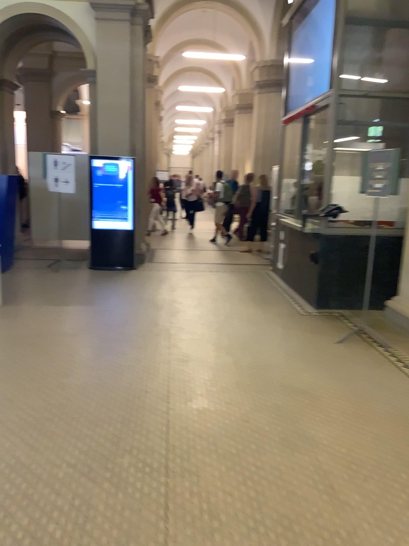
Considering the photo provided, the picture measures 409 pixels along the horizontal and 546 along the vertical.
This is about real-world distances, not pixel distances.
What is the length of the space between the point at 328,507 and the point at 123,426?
48.7 inches

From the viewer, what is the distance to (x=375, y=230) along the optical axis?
13.9 feet

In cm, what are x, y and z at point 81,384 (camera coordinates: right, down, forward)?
(-88, 84, 327)

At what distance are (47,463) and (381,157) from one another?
3620 mm

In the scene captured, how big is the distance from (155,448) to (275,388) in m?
1.12

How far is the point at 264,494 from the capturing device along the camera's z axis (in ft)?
7.19

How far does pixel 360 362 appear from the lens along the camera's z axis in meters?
3.83

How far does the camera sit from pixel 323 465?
243cm

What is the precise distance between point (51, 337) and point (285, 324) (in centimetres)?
236

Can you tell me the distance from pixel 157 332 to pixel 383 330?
2.27 metres

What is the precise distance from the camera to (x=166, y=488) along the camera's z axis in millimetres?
2205

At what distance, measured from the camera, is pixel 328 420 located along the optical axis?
9.51 feet

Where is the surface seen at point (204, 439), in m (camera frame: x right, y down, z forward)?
(0.00, 0.99, 2.63)

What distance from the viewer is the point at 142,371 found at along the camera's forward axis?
3521 millimetres

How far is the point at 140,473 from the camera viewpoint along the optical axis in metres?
2.31

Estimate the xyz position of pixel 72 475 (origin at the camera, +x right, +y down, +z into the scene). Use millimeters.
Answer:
(-655, 1041, 2275)

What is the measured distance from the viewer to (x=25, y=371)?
11.3ft

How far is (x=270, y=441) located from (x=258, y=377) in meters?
0.87
